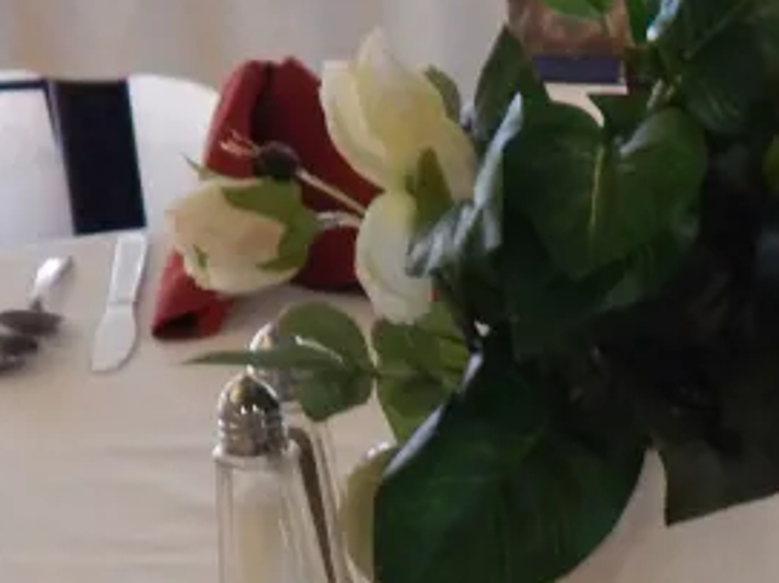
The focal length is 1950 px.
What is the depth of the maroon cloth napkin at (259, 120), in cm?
91.6
